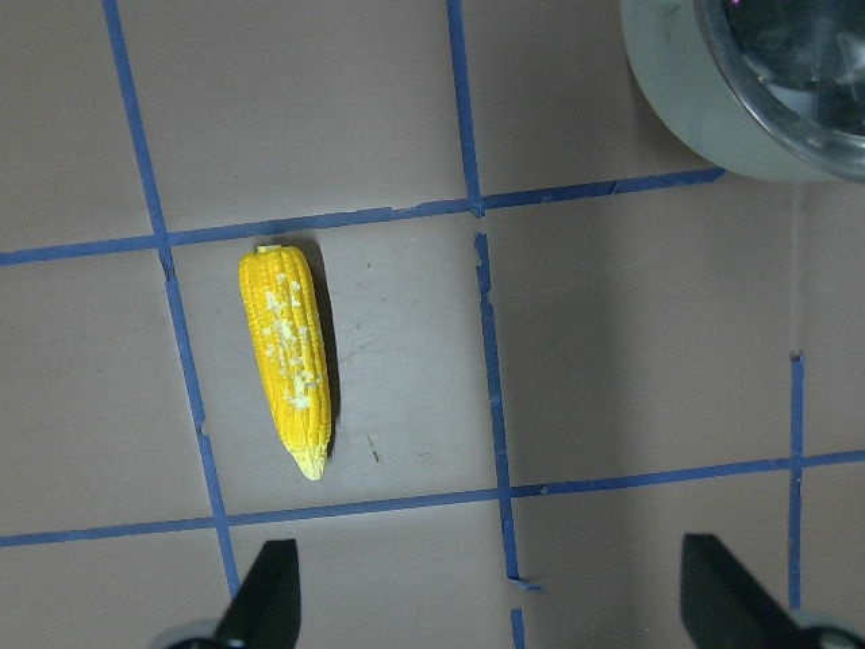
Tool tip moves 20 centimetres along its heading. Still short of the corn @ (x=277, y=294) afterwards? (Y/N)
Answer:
Y
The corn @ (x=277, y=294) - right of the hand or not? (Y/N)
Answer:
N
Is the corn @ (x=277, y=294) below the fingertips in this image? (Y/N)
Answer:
N
